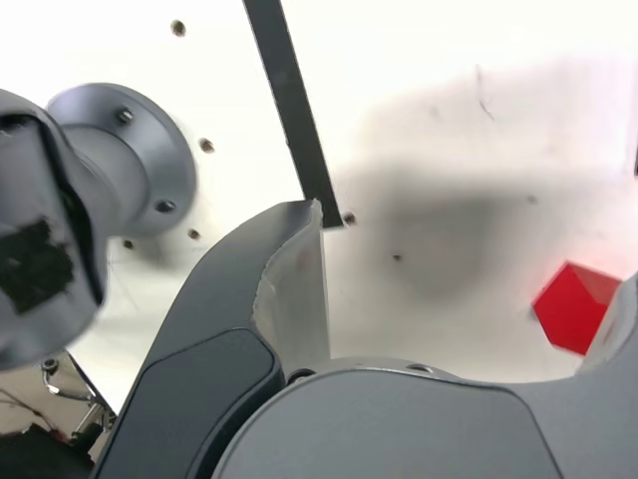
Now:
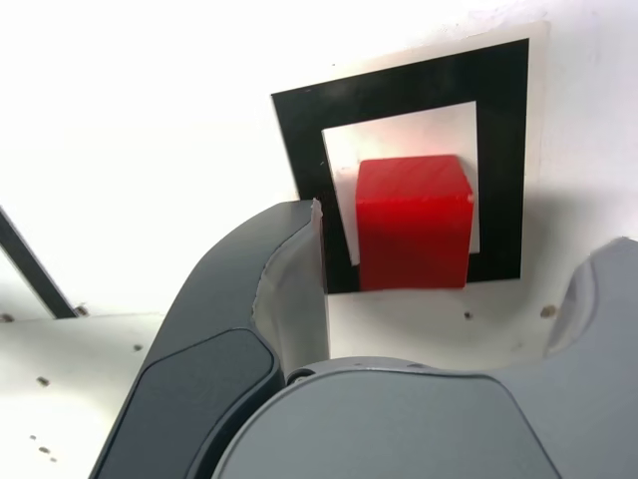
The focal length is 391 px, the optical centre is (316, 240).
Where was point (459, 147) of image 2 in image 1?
out of view
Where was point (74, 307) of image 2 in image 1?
[343, 215]
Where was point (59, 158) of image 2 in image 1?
[398, 42]
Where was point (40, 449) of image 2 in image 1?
hidden
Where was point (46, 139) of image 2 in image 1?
[393, 21]
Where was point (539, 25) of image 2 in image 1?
out of view
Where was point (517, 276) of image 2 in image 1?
out of view
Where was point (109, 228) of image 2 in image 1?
[422, 118]
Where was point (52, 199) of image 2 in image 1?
[371, 89]
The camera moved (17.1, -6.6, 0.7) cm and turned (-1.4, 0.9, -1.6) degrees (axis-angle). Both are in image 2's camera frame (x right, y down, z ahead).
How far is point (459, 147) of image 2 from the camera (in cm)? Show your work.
Same point in image 1: out of view, so can't triangulate
Depth by eye ~ 16.0 cm
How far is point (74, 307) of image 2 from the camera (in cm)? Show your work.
Same point in image 1: (343, 215)
Lens distortion: small
With the camera's turn undone = (343, 215) rotated by (1.4, -0.9, 1.6) degrees = (338, 206)
Disparity in x = 338 - 74 = 264 px
Pixels from centre = 338 - 316 = 22 px
Depth = (focal length * move right - pixels from centre * move ahead) / disparity = (391 * 17.1 - 22 * 0.7) / 264 = (6686.1 - 15.4) / 264 = 6670.7 / 264 = 25.3 cm
